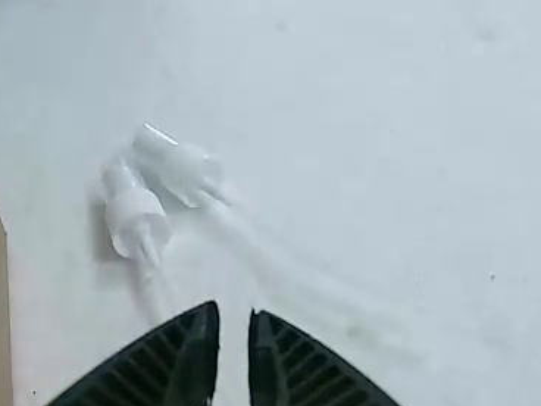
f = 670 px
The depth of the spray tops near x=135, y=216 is 0.275 m.
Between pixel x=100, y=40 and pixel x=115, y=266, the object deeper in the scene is pixel x=100, y=40.
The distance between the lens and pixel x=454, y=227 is 0.304 m.
